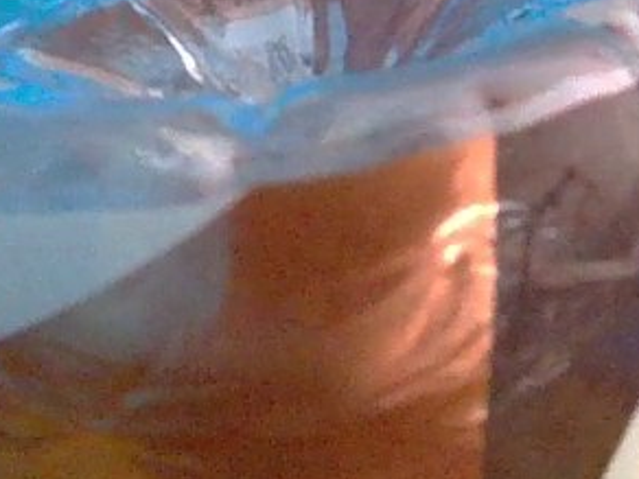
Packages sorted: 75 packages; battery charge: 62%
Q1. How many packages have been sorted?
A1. A total of 75 packages have been sorted.

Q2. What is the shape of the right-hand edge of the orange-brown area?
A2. Straight and nearly vertical

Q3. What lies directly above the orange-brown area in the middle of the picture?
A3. A greyish, translucent band

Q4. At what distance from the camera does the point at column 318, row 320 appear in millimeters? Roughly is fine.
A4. 52 mm

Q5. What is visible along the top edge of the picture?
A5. It appears to be shiny, crinkled clear plastic with some blue areas.

